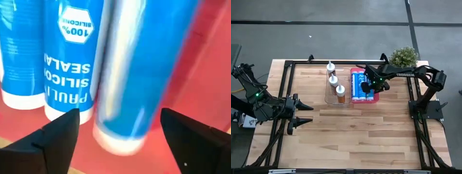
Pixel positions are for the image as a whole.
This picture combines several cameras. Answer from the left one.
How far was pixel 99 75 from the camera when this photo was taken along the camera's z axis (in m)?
0.122

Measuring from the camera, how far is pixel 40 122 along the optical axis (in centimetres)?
21.1

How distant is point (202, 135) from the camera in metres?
0.068

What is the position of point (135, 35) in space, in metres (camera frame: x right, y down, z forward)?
(0.011, -0.029, 0.089)

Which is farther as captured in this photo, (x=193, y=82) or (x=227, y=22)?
(x=193, y=82)

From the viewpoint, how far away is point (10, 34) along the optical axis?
105 millimetres

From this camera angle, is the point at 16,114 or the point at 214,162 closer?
the point at 214,162

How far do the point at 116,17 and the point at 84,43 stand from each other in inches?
1.02

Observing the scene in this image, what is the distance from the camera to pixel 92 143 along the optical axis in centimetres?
20.2

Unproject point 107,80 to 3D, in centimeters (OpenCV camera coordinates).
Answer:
(-0.6, -0.5, 11.1)

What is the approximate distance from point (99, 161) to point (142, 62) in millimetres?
174

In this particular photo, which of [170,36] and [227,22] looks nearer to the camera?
[170,36]

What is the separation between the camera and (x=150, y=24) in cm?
8.5

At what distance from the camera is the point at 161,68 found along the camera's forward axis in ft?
0.320

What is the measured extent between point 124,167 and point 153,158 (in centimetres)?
4.5

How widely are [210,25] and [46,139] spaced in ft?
0.421

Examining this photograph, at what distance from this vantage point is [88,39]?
0.100 metres
